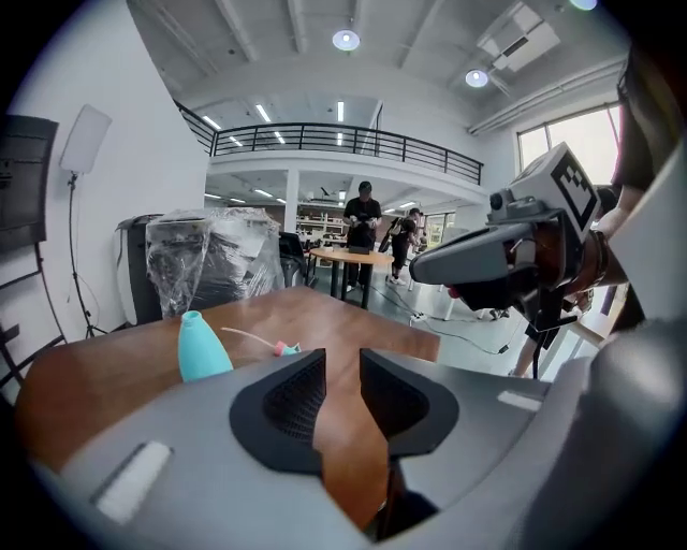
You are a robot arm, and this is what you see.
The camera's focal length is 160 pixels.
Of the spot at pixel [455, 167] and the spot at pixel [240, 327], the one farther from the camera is the spot at pixel [455, 167].
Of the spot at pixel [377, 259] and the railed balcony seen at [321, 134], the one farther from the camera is the railed balcony seen at [321, 134].
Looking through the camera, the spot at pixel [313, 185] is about 4.0 metres away.
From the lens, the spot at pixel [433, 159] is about 3.3 metres away.
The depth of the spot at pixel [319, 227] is 3.7 metres.
